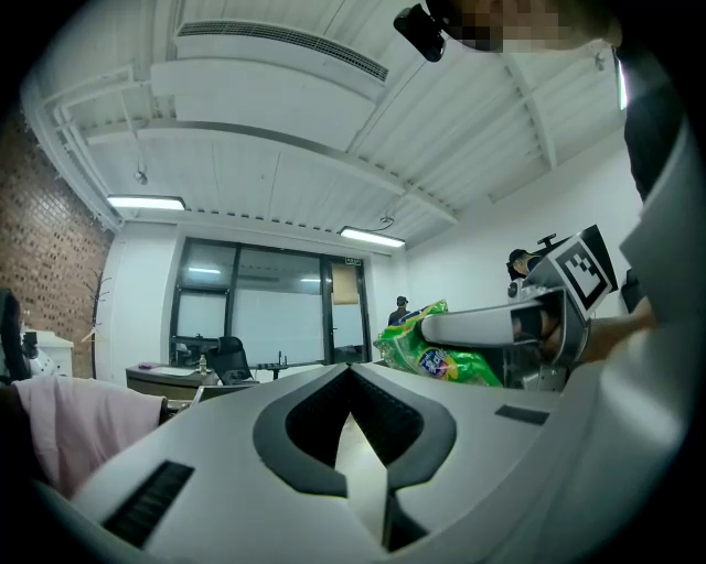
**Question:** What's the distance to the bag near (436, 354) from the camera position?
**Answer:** The depth is 0.12 meters.

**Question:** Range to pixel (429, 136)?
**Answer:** It's roughly 1.38 meters from the lens.

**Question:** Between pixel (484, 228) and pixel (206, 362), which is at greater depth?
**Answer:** Probably pixel (484, 228).

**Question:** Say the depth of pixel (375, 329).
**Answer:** Maybe 3.36 meters.

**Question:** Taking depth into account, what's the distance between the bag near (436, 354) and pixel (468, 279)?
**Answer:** Close to 3.03 meters.

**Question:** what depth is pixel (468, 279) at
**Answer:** Roughly 2.48 meters from the viewpoint.

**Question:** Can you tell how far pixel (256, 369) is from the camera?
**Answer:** 2.23 meters.

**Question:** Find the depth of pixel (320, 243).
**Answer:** 3.13 meters, roughly.

